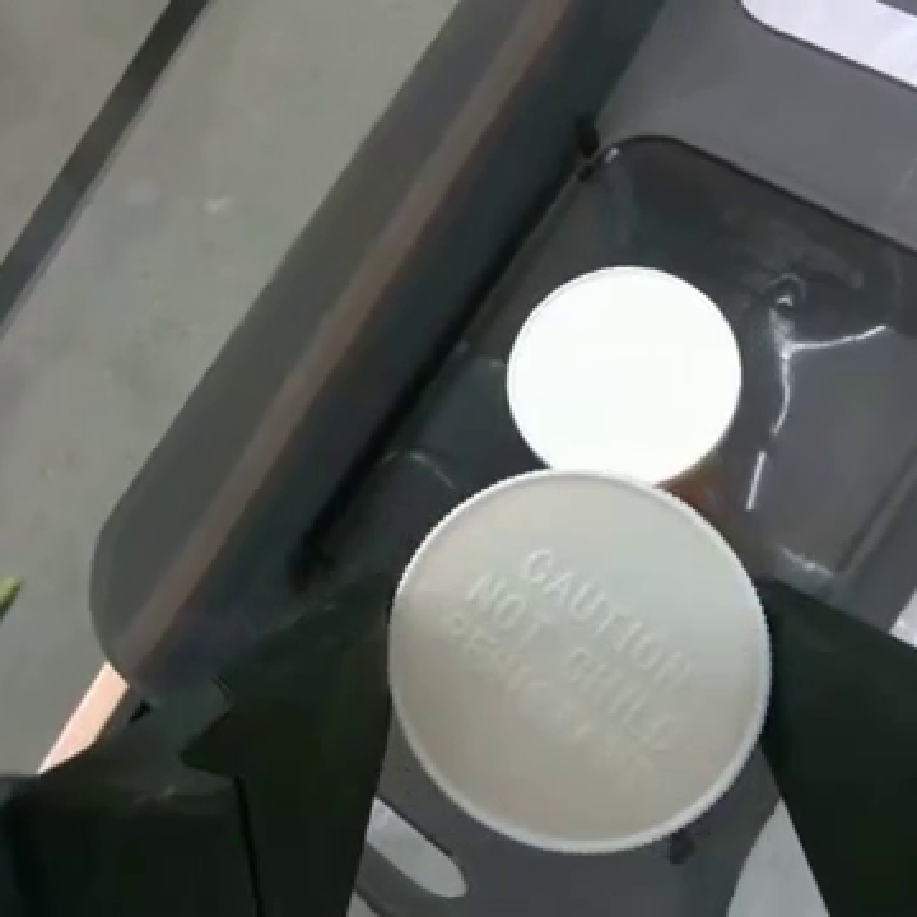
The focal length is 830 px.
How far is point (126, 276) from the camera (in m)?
1.37
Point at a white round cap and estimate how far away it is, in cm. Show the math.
Location: (576, 645)
Endpoints: (580, 472), (580, 852)
Size in the image = 852 - 472 = 380 px
True size ≈ 4.4 cm
Depth = focal length · true size / size in the image = 830 · 4.4 / 380 = 9.6 cm
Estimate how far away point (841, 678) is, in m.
0.08
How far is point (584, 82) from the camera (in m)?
0.21
